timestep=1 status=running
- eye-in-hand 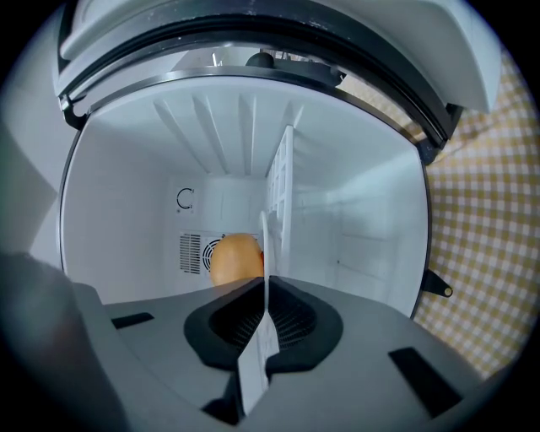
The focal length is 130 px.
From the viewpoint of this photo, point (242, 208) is 26.9cm away.
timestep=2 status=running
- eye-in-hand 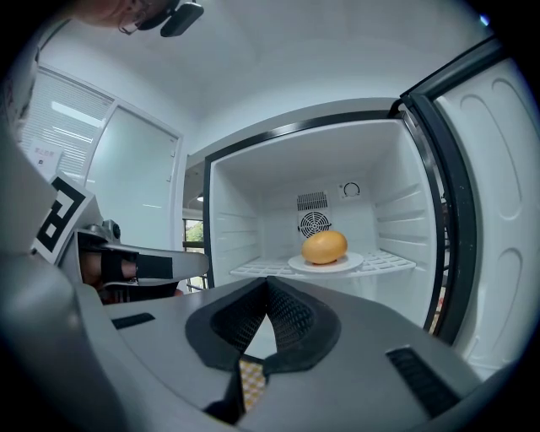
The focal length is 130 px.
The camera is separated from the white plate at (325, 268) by 20.6cm.
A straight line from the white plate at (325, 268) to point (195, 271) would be 20.2cm long.
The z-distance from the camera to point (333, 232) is 23.1cm.
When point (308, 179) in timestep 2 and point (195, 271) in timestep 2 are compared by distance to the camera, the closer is point (195, 271) in timestep 2.
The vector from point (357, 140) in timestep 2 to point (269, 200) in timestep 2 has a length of 29.7cm.
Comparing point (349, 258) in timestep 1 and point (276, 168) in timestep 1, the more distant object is point (349, 258) in timestep 1.
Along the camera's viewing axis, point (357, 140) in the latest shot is 19.1cm out.
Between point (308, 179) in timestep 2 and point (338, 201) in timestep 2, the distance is 11.1cm.
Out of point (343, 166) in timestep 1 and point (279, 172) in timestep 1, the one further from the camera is point (343, 166) in timestep 1.
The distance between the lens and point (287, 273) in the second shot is 22.5cm.
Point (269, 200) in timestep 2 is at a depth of 41.9cm.
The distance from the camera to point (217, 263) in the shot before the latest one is 13.0cm.
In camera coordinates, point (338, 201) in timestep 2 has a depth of 34.6cm.
